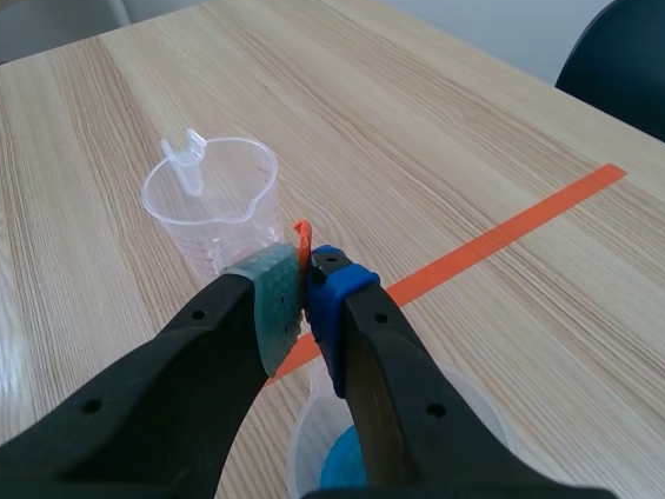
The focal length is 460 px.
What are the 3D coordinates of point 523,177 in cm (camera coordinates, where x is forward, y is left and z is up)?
(41.0, -17.2, 6.5)

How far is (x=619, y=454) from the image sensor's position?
252 millimetres

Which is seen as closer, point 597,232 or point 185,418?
point 185,418

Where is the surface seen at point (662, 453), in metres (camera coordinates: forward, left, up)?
(0.250, -0.186, -0.115)

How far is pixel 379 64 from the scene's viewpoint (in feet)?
1.88

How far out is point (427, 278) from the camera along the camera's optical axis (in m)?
0.35

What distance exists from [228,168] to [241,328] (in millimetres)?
276

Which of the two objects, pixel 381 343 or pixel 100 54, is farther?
pixel 100 54

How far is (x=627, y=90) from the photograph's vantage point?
1.668ft

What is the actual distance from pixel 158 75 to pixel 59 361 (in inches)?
16.55

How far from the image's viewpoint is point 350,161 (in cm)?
45.3

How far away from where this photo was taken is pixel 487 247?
0.36 meters

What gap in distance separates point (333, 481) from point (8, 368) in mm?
257

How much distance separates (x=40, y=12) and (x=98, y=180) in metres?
1.29

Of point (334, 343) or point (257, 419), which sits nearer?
point (334, 343)

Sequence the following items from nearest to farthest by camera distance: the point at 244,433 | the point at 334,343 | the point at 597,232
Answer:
the point at 334,343 → the point at 244,433 → the point at 597,232

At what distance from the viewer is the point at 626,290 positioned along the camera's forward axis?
0.32 metres

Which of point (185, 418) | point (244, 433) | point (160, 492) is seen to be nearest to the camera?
point (160, 492)

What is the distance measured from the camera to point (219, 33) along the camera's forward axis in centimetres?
68.6

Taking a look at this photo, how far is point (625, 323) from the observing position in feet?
1.00

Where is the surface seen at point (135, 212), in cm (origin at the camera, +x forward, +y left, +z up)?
(43.9, 18.5, 3.5)

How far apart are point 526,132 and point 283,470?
14.95 inches

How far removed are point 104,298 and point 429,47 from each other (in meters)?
0.48
